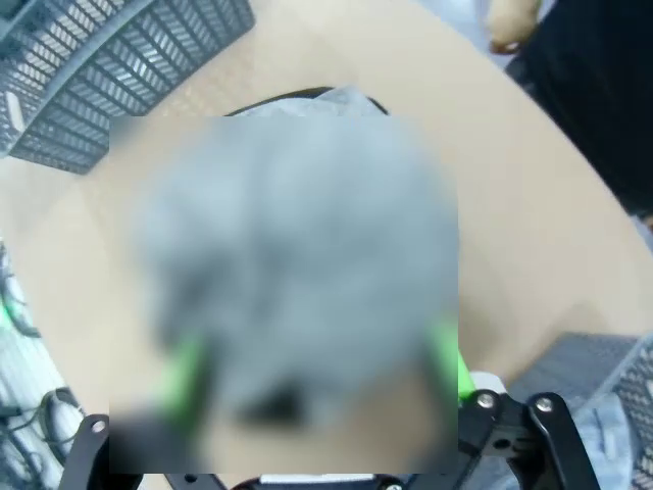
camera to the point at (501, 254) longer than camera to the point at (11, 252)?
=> nope
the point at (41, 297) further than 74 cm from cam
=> nope
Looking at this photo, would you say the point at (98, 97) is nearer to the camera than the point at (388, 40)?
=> yep
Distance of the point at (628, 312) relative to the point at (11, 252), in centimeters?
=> approximately 74.3 cm
